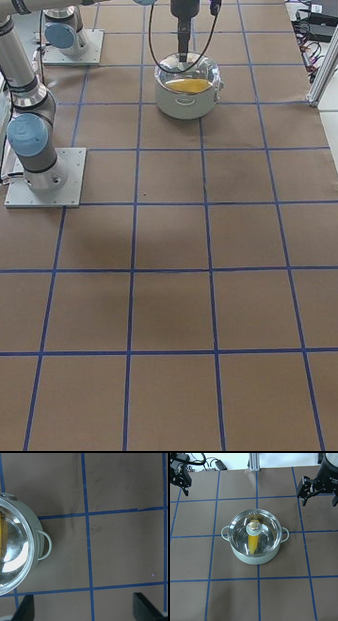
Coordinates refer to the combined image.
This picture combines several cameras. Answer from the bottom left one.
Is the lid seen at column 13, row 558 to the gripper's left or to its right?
left
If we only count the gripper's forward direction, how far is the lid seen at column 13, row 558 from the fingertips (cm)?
24.2
